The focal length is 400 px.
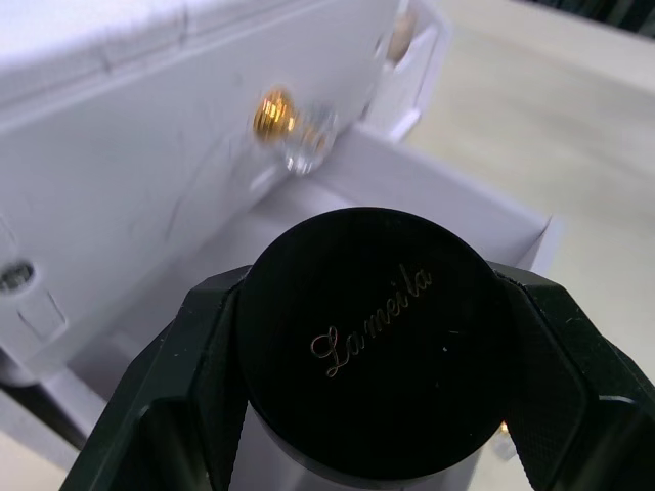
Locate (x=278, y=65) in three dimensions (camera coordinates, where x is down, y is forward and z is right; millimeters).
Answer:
(-45, 101, -12)

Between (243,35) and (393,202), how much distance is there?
11.2cm

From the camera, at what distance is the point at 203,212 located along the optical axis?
10.1 cm

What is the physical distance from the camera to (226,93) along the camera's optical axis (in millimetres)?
90

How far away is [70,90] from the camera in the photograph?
61 millimetres

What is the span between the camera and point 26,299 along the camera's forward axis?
68mm

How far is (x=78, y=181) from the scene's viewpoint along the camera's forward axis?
6.8 cm

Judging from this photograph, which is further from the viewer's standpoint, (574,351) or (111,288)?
(111,288)

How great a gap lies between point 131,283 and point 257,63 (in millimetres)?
58

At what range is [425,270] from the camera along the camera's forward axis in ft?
0.261

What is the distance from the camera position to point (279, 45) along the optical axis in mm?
98

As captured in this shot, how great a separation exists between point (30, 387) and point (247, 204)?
0.067 metres

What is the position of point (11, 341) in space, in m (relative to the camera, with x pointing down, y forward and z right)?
(0.018, 0.070, -0.056)

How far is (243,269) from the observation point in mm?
90

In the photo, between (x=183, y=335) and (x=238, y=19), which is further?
(x=238, y=19)

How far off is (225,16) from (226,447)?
8.6 centimetres

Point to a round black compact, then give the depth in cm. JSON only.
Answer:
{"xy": [373, 343], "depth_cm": 7.4}

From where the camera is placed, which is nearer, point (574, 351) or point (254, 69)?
point (574, 351)
